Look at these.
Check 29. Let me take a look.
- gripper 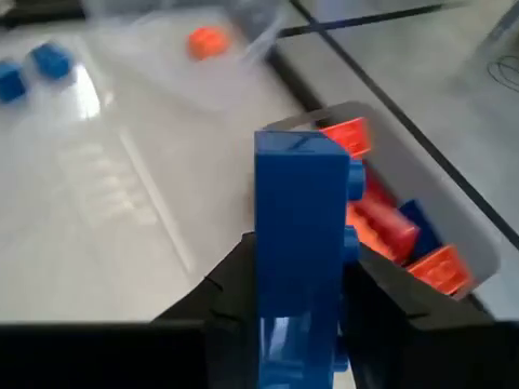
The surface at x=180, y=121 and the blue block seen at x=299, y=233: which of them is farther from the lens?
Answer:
surface at x=180, y=121
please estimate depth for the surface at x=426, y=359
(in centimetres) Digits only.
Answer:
5.3
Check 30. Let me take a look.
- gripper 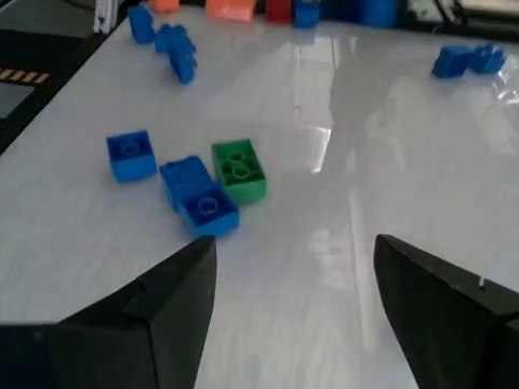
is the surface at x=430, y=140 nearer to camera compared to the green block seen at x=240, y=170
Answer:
No
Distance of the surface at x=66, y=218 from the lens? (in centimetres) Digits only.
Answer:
24.6
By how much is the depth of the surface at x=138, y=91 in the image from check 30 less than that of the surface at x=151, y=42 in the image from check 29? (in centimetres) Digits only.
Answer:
9.4
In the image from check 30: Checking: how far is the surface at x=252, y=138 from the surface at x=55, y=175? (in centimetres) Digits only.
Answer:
16.3
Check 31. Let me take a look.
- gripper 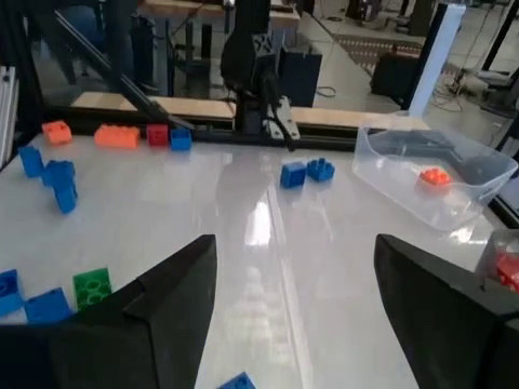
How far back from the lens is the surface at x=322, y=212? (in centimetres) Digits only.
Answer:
48.4
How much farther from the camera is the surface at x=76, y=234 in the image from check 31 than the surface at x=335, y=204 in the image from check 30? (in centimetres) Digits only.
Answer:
13.1
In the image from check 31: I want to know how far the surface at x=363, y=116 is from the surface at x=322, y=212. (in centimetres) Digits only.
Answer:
35.4
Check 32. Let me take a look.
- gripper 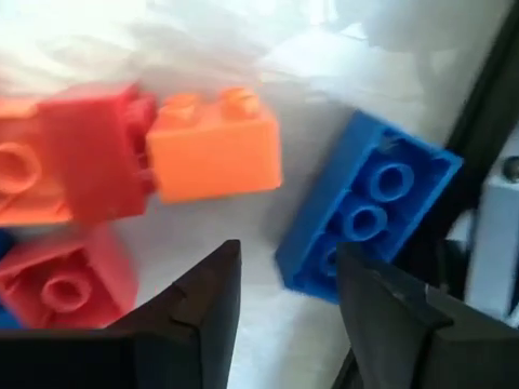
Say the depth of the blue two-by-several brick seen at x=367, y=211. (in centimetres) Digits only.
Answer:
11.9
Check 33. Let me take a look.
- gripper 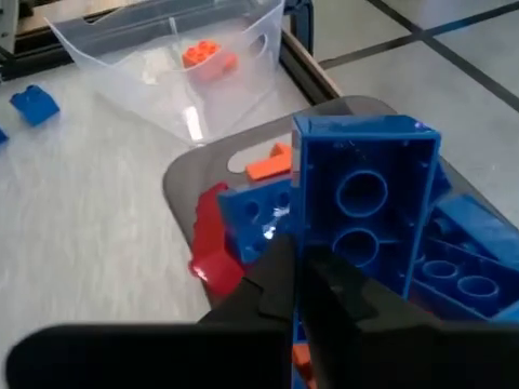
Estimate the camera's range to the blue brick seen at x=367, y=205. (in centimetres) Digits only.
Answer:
9.4
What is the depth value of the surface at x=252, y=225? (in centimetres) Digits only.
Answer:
15.6
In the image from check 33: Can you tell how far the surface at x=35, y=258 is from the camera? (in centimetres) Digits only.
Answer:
26.1
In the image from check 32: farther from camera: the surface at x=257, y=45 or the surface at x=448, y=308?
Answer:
surface at x=257, y=45
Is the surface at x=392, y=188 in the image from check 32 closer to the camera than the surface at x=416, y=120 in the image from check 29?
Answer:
Yes
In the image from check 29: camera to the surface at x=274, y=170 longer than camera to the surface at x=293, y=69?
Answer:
No
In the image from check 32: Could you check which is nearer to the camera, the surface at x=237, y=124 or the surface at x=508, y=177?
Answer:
surface at x=237, y=124
